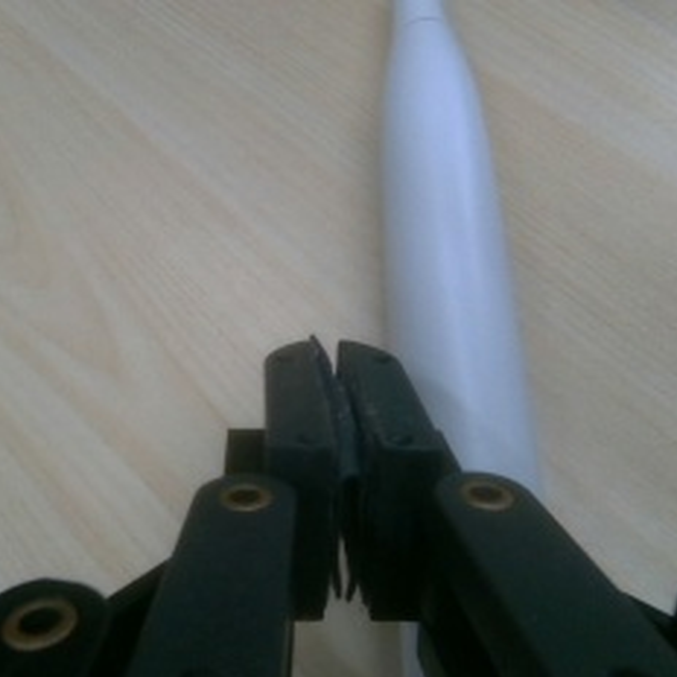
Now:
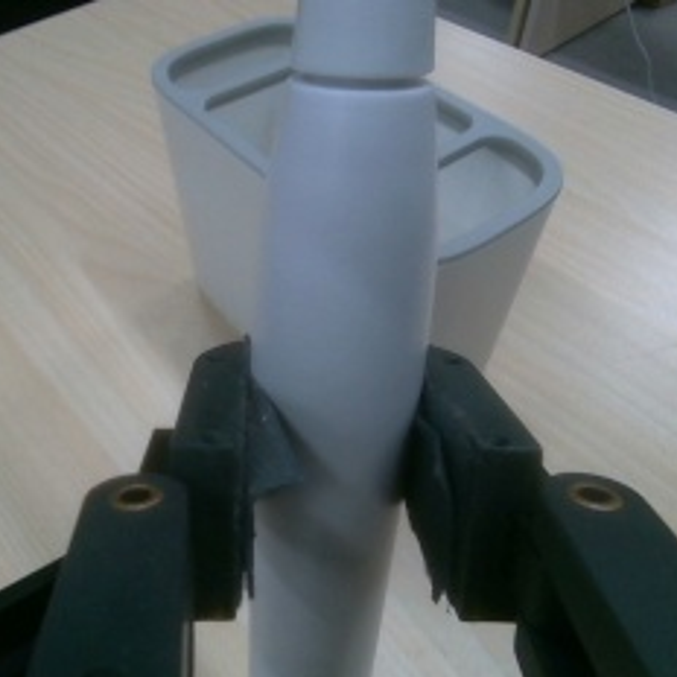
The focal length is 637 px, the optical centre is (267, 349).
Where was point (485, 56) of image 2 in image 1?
out of view
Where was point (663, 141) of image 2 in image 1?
out of view
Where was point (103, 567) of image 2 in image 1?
on the gripper
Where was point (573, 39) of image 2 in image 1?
out of view
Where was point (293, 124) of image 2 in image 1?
moved
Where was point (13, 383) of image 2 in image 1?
out of view
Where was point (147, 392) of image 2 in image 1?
out of view
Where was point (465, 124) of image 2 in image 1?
out of view
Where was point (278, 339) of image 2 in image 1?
moved
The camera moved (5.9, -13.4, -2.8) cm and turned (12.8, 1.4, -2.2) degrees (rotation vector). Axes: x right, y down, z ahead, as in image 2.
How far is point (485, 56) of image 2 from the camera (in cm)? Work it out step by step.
Same point in image 1: out of view, so can't triangulate
Depth ≈ 45.4 cm
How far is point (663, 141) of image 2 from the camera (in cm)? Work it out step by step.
Same point in image 1: out of view, so can't triangulate
Depth ≈ 38.3 cm
